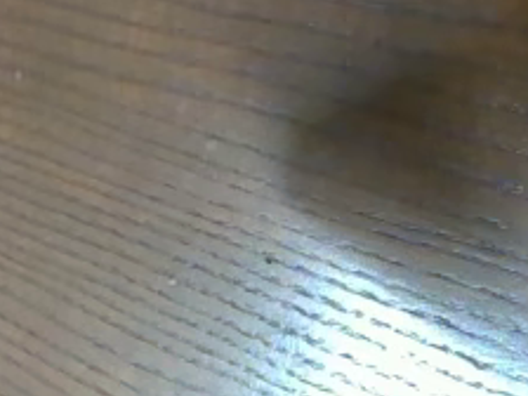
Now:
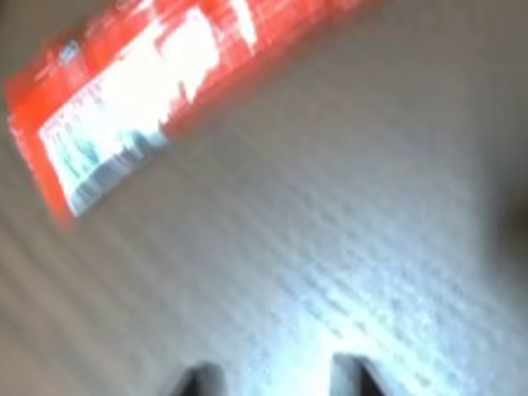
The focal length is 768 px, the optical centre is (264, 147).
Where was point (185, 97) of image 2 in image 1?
out of view
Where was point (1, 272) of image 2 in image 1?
out of view
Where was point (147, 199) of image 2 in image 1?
out of view
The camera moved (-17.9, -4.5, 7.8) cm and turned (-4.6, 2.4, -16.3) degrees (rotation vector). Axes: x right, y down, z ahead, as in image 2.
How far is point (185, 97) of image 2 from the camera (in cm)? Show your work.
Same point in image 1: out of view, so can't triangulate
Depth by eye ~ 15.3 cm
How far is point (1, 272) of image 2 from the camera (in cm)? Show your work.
Same point in image 1: out of view, so can't triangulate
Depth by eye ~ 19.1 cm
